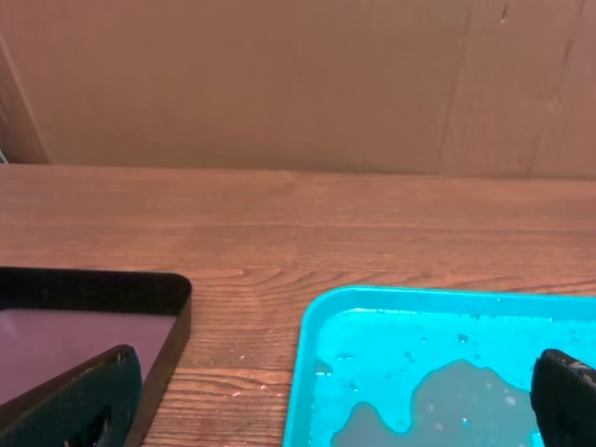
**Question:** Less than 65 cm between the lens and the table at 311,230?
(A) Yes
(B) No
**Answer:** (A) Yes

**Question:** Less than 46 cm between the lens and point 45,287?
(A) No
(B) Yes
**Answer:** (B) Yes

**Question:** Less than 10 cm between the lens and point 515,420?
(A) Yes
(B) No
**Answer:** (B) No

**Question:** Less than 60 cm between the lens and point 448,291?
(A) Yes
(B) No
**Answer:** (A) Yes

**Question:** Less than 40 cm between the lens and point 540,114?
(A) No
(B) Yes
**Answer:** (A) No

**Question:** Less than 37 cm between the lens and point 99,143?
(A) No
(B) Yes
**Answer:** (A) No

